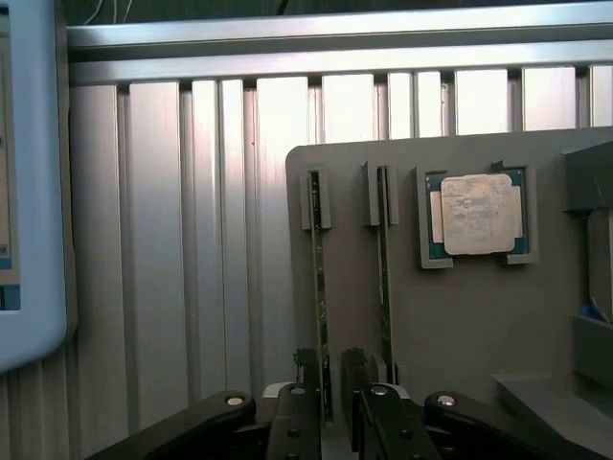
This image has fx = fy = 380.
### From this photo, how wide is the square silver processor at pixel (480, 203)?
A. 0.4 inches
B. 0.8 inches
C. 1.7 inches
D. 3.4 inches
C

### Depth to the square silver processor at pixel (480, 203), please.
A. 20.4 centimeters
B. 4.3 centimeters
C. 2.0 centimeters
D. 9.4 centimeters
A

